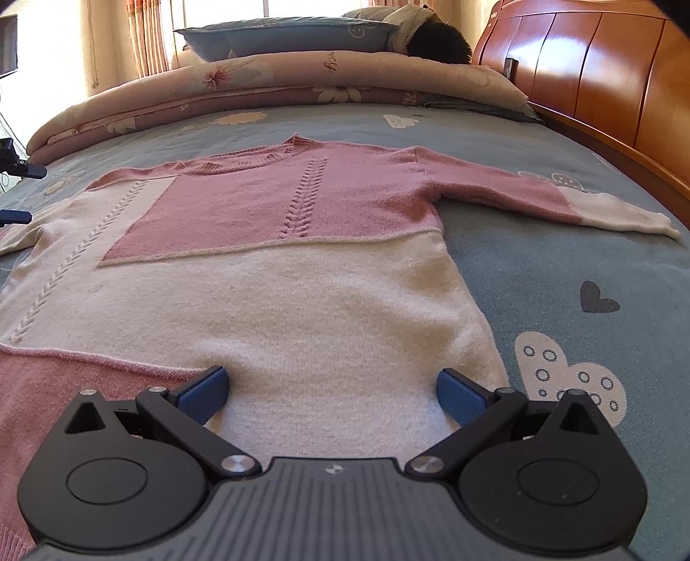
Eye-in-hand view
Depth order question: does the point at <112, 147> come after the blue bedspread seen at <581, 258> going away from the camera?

yes

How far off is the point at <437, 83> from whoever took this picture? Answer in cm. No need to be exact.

The distance between the lens and the point at <437, 83> is 73 centimetres.

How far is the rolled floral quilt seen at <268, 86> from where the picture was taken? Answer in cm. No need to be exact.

Looking through the camera, the rolled floral quilt seen at <268, 86> is about 76 centimetres away.

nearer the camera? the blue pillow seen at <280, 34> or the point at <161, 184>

In this photo, of the blue pillow seen at <280, 34> and the point at <161, 184>, the one closer to the camera is the point at <161, 184>.

